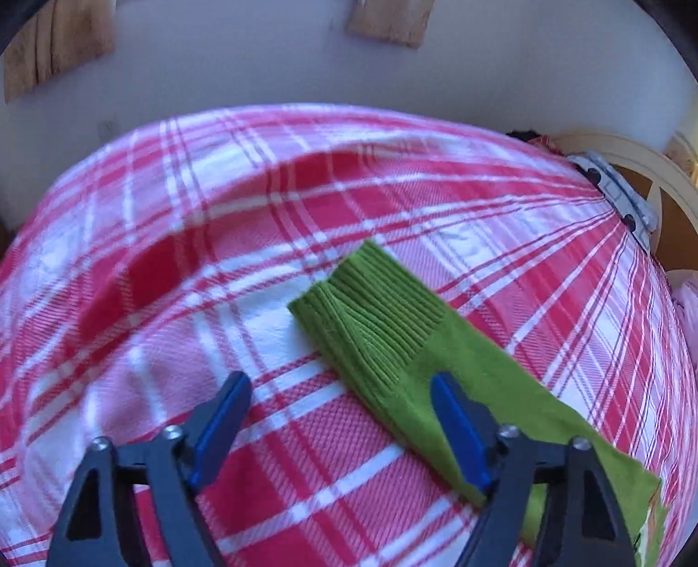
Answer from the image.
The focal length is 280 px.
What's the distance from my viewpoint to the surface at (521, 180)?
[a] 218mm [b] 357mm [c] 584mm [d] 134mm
[b]
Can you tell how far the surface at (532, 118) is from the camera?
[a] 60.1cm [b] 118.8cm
[b]
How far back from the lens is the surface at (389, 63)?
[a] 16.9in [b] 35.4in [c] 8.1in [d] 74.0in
[b]
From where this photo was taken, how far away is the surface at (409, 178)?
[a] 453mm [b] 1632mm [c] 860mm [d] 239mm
[d]
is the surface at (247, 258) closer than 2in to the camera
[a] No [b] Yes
[a]
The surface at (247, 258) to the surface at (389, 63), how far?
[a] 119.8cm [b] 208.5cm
[a]
